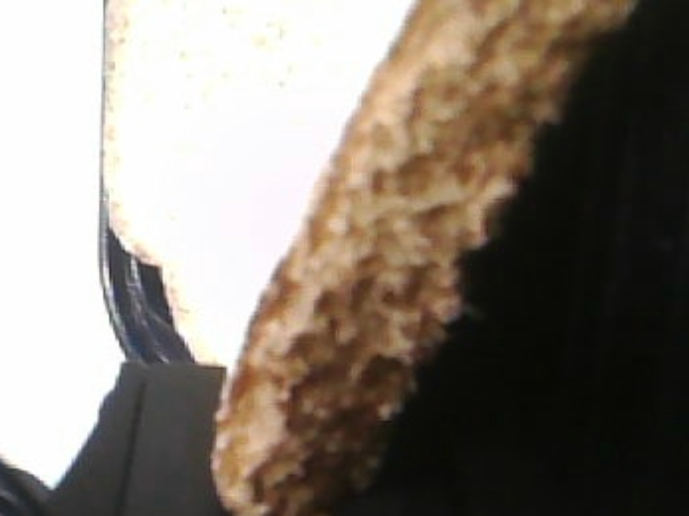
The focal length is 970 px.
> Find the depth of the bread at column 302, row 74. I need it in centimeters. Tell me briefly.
Measured from the camera, the bread at column 302, row 74 is 14.6 cm away.
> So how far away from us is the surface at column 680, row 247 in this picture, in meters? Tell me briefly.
The camera is separated from the surface at column 680, row 247 by 0.116 m.
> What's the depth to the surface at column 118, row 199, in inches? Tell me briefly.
The camera sees the surface at column 118, row 199 at a depth of 7.6 in.
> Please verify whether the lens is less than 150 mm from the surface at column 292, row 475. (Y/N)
Y
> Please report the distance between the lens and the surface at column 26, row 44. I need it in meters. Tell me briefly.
The camera sees the surface at column 26, row 44 at a depth of 0.375 m.
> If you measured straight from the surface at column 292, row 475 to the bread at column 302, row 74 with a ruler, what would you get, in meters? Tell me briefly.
The surface at column 292, row 475 and the bread at column 302, row 74 are 0.075 m apart.
